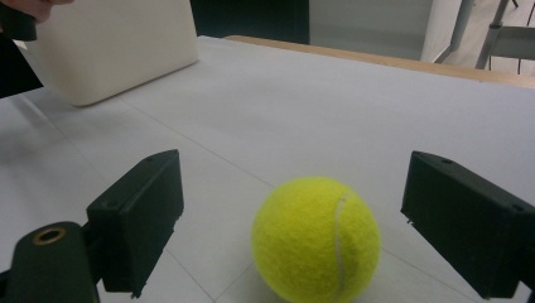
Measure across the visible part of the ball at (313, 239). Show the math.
Real span: about 6.3 cm
Edge pixels: (251, 239), (380, 239)
Span in the image = 380 - 251 = 129 px
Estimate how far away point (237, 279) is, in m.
0.169
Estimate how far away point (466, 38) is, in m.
2.406
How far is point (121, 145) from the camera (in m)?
0.309
